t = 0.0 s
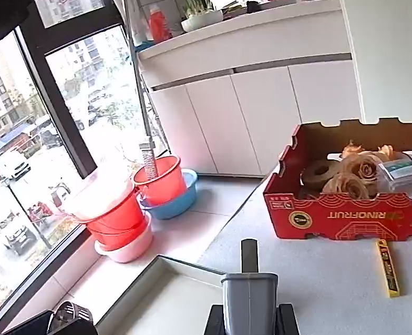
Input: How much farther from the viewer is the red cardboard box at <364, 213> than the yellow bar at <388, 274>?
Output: roughly 0.052 m
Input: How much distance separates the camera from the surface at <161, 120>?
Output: roughly 1.838 m
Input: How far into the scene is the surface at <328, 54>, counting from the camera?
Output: roughly 1.081 m
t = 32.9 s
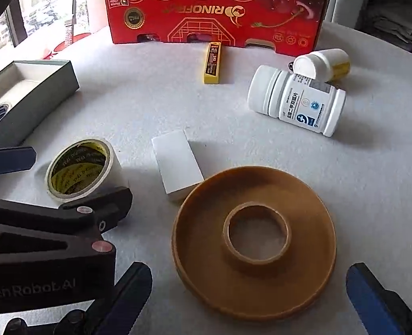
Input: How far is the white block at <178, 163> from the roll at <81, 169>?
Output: roughly 0.067 m
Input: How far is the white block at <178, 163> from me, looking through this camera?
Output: roughly 0.149 m
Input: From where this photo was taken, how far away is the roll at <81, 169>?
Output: roughly 0.151 m
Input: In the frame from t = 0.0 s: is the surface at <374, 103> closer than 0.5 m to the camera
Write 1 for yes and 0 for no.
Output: 0
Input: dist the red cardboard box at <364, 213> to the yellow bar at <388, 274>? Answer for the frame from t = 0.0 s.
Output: roughly 0.087 m
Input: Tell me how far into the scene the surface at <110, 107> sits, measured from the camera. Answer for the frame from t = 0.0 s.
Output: roughly 1.765 m
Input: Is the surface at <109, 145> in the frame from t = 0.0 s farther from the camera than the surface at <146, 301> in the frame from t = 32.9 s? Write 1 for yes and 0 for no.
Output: 1
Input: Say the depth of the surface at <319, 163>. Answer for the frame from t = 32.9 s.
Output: roughly 0.158 m
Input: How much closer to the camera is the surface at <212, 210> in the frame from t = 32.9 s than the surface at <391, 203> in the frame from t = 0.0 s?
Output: 0.225 m
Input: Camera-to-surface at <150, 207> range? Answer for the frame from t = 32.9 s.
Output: roughly 0.143 m
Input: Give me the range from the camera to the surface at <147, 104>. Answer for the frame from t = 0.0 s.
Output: roughly 1.773 m
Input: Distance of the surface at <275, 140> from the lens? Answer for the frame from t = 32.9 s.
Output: roughly 0.174 m
